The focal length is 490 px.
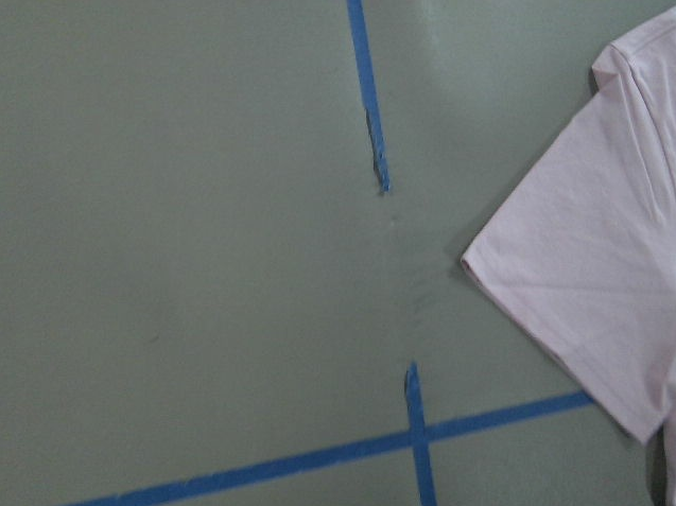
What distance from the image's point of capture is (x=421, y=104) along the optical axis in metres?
0.304

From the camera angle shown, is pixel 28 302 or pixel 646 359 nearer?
pixel 28 302

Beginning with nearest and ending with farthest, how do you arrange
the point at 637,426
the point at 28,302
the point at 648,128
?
1. the point at 28,302
2. the point at 637,426
3. the point at 648,128

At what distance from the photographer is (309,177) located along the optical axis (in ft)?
0.933

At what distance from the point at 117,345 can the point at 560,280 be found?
0.846ft

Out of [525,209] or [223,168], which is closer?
[223,168]

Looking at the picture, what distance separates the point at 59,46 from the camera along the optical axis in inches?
10.60

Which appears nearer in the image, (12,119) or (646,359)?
(12,119)

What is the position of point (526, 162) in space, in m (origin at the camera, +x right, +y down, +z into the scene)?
(0.119, -0.057, 0.312)

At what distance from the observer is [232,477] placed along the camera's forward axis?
0.255 meters

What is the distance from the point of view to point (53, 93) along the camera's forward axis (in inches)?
10.44

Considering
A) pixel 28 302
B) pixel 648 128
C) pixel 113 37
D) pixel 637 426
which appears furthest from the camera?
pixel 648 128

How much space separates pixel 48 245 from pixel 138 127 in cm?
7.8

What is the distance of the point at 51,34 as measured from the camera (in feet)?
0.884

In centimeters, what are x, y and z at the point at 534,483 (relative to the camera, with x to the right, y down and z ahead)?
(11.3, 13.3, 28.3)

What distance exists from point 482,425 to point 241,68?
249mm

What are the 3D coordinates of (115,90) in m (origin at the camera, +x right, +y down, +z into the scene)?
(-0.122, -0.089, 0.271)

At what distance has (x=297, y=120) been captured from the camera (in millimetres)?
288

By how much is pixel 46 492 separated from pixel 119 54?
0.231 metres

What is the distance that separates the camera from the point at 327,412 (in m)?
0.268

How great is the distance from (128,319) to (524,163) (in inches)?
9.84

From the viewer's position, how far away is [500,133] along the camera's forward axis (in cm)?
31.2

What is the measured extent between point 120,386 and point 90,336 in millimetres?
30
